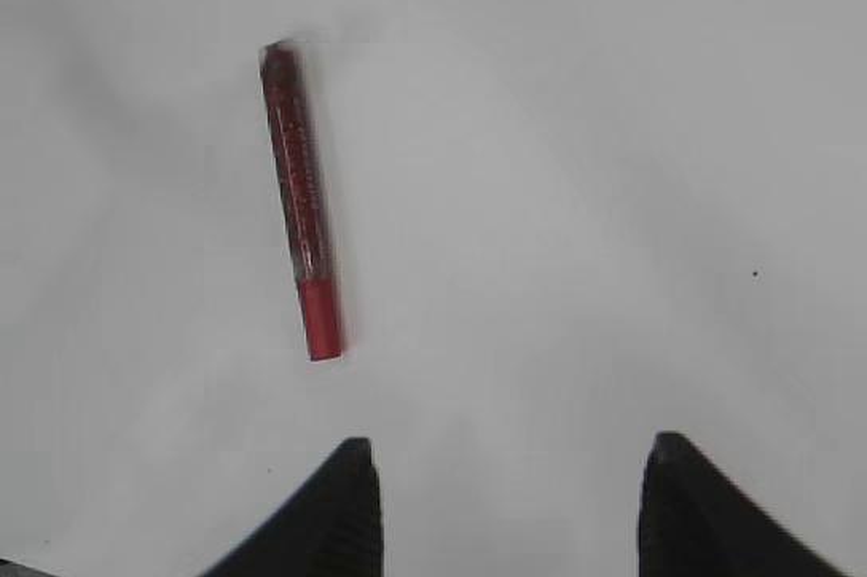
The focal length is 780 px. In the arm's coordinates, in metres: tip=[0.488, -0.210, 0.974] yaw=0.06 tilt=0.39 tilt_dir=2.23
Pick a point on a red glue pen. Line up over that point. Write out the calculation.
Red glue pen: pixel (300, 198)
Spot straight below the gripper: (605, 306)
Error right in the picture ≈ -0.121 m
Error up in the picture ≈ 0.042 m
Picture right, in the arm's axes = (cos(yaw), sin(yaw)) = (cos(0.06), sin(0.06)) = (0.998, 0.060)
Picture up, in the arm's axes = (-sin(yaw), cos(yaw)) = (-0.060, 0.998)
Move = error right × picture right + error up × picture up = -0.121 × (0.998, 0.060) + 0.042 × (-0.060, 0.998) = (-0.123, 0.035) m
New position = tip + move = (0.488, -0.210) + (-0.123, 0.035) = (0.365, -0.175) m
Distance to move = √((-0.123)² + 0.035²) = 0.128 m
Lined up to begin with (within 0.02 m)? 0.128 ≥ 0.02, so no
